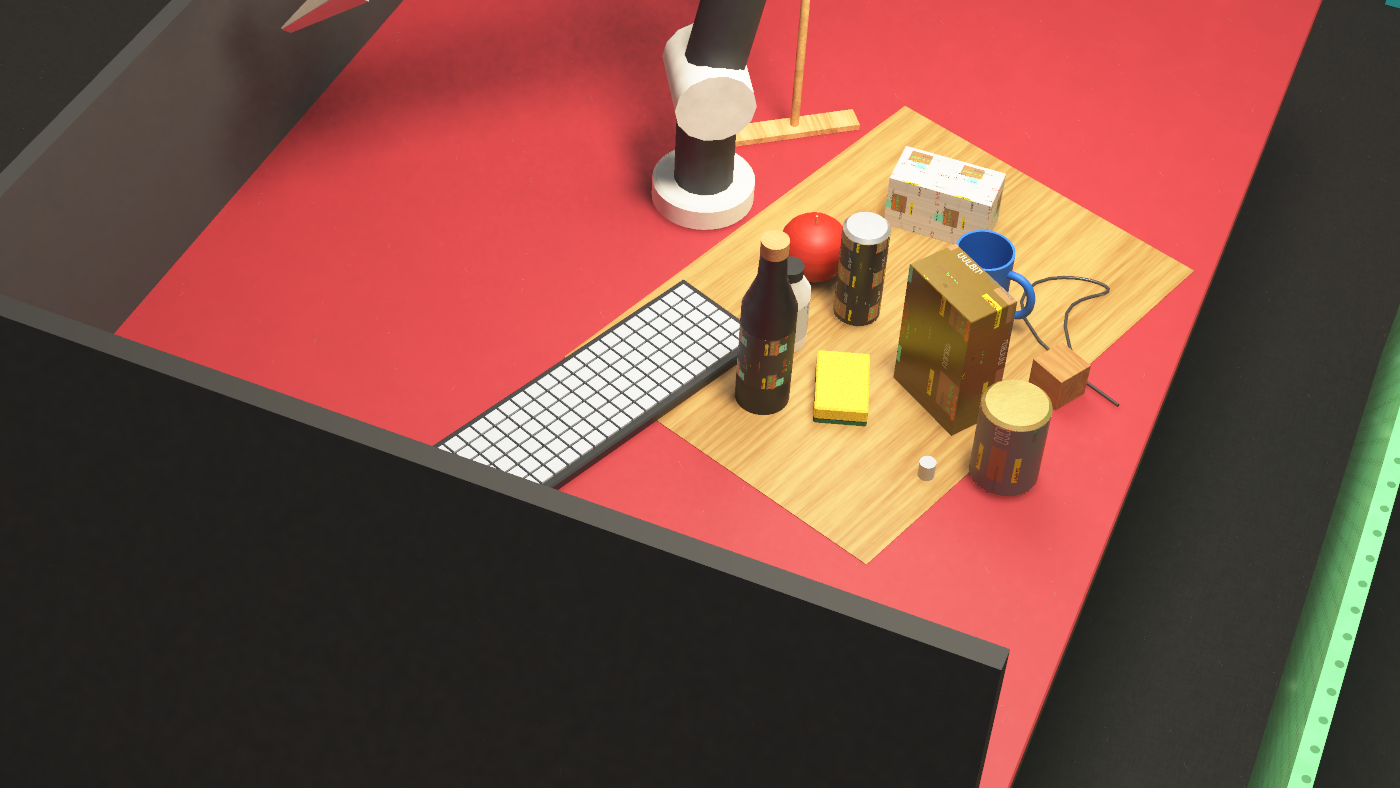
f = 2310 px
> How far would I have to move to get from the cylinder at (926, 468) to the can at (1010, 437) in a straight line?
0.4 ft
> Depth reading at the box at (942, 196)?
8.8 ft
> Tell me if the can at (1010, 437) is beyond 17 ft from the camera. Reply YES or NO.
NO
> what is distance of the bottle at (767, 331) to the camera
8.0 ft
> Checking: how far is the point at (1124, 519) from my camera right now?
11.5 ft
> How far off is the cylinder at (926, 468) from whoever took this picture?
8.0 ft
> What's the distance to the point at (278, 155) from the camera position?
9.1 ft
